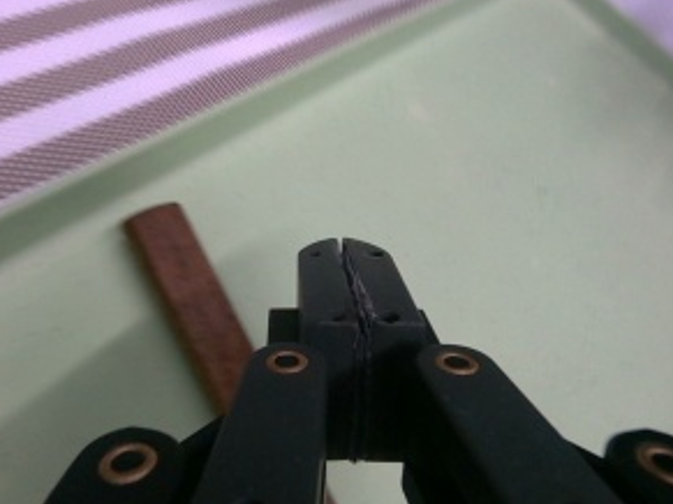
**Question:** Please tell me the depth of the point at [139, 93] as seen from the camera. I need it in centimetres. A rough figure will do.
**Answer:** 15 centimetres.

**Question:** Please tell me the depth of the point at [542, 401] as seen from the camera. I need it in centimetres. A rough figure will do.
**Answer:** 16 centimetres.

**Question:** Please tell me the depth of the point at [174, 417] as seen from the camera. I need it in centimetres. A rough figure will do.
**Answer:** 11 centimetres.

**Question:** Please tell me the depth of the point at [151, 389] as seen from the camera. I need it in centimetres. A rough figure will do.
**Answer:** 11 centimetres.

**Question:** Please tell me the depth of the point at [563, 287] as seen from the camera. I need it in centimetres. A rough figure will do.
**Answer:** 19 centimetres.

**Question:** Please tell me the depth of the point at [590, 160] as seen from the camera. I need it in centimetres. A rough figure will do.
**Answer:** 24 centimetres.

